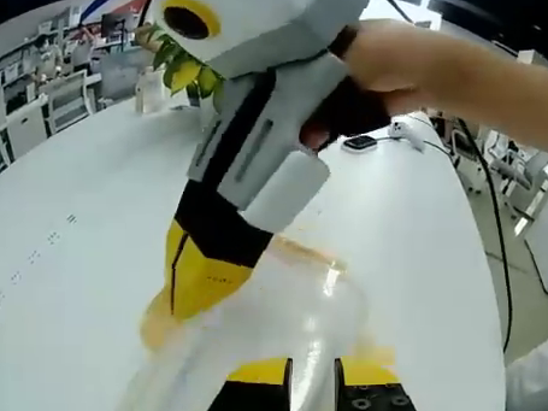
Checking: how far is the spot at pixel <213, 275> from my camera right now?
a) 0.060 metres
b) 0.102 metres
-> b
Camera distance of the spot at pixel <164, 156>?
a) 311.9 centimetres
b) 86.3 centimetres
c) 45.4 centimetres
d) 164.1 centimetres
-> c
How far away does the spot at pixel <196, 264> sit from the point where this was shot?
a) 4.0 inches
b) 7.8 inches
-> a
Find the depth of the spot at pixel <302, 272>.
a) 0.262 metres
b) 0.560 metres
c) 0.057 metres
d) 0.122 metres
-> a
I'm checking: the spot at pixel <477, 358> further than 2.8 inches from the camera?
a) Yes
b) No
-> a
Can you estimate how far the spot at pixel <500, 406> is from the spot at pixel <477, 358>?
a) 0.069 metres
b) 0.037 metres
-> a
